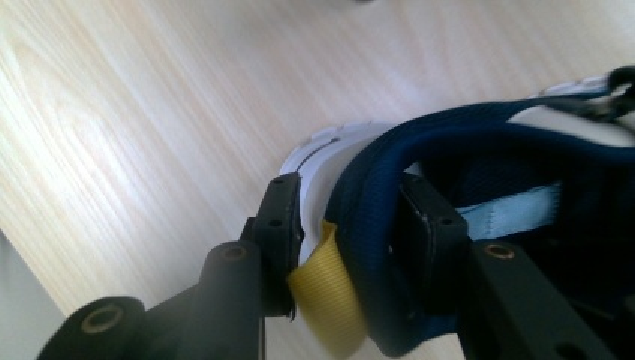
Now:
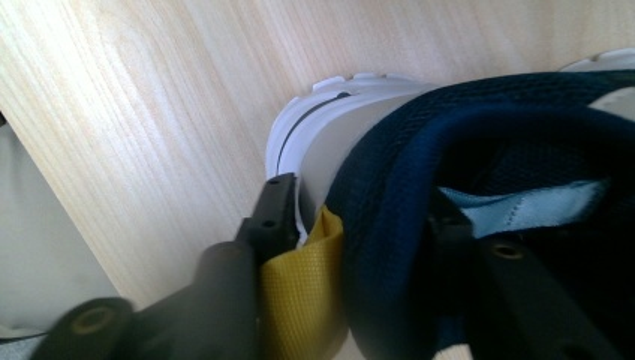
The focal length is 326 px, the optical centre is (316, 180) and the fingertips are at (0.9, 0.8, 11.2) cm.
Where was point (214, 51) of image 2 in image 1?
[153, 117]
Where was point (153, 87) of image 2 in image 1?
[106, 155]
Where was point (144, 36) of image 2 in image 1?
[95, 116]
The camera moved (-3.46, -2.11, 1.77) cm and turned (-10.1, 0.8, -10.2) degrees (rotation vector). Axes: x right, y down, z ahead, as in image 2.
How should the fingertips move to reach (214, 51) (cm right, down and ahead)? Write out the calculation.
Match in image 1: (153, 117)
Lens distortion: small
Without the rotation = (153, 117) rotated by (10.1, -0.8, 10.2) degrees = (157, 23)
Disparity in x = 157 - 214 = -57 px
Pixels from centre = 157 - 316 = -159 px
Depth = (focal length * move right - pixels from centre * move ahead) / disparity = (326 * (-3.46) - (-159) * 1.77) / (-57) = (-1127.96 - (-281.43)) / (-57) = -846.53 / (-57) = 14.9 cm
Right of the camera = (x - centre x) * depth / focal length = (214 - 316) * 14.9 / 326 = -4.7 cm
Down from the camera = (y - centre y) * depth / focal length = (51 - 180) * 14.9 / 326 = -5.9 cm
Offset = (right, down, depth) - fingertips = (-4.7, -5.9, 14.9) - (0.9, 0.8, 11.2) = (-5.6, -6.7, 3.7) cm
Between the fingers? no
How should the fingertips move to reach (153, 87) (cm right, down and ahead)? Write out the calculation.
Match in image 1: (106, 155)
Lens distortion: small
Without the rotation = (106, 155) rotated by (10.1, -0.8, 10.2) degrees = (104, 56)
Disparity in x = 104 - 153 = -49 px
Pixels from centre = 104 - 316 = -212 px
Depth = (focal length * move right - pixels from centre * move ahead) / disparity = (326 * (-3.46) - (-212) * 1.77) / (-49) = (-1127.96 - (-375.24)) / (-49) = -752.72 / (-49) = 15.4 cm
Right of the camera = (x - centre x) * depth / focal length = (153 - 316) * 15.4 / 326 = -7.7 cm
Down from the camera = (y - centre y) * depth / focal length = (87 - 180) * 15.4 / 326 = -4.4 cm
Offset = (right, down, depth) - fingertips = (-7.7, -4.4, 15.4) - (0.9, 0.8, 11.2) = (-8.6, -5.2, 4.2) cm
Between the fingers? no
